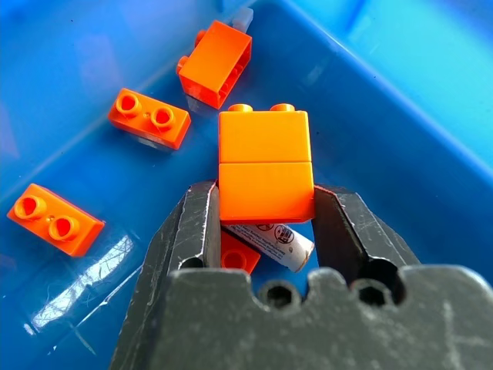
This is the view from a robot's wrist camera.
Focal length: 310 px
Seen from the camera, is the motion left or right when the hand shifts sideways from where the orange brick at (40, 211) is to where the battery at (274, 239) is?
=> right
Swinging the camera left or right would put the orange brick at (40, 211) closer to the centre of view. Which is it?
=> left
